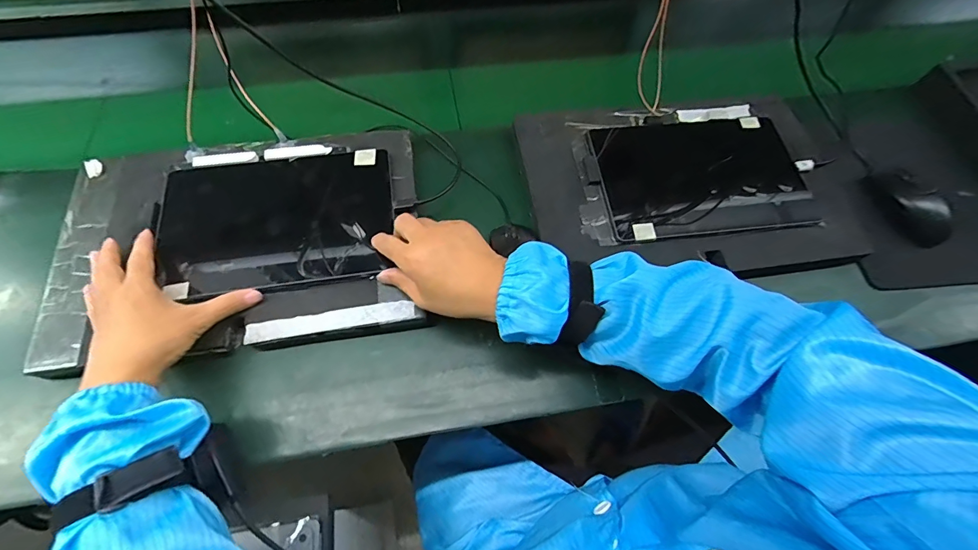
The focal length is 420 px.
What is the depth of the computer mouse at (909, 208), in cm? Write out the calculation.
Endpoints: (877, 171), (946, 240)
Physical span ≈ 13.1 cm
Span in pixels = sqrt((946 - 877)^2 + (240 - 171)^2) = 98 px
Distance = focal length * physical span / span in pixels = 420 * 13.1 / 98 = 56.1 cm
